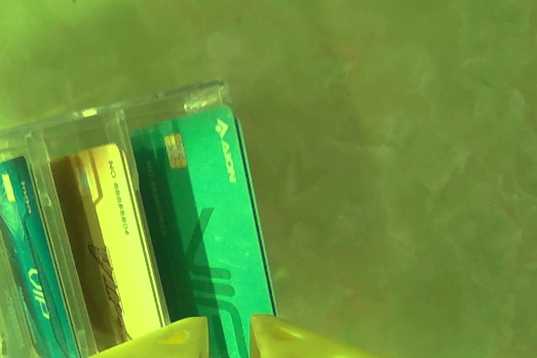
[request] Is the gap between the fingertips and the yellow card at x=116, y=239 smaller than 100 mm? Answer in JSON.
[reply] {"estimate": true}
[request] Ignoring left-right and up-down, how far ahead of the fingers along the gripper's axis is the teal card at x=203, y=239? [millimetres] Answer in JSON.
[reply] {"estimate_mm": 41}
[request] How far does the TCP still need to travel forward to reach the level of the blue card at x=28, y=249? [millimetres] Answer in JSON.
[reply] {"estimate_mm": 59}
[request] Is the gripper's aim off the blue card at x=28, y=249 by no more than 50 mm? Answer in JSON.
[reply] {"estimate": false}
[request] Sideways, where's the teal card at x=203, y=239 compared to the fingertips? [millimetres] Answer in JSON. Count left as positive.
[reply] {"left_mm": 8}
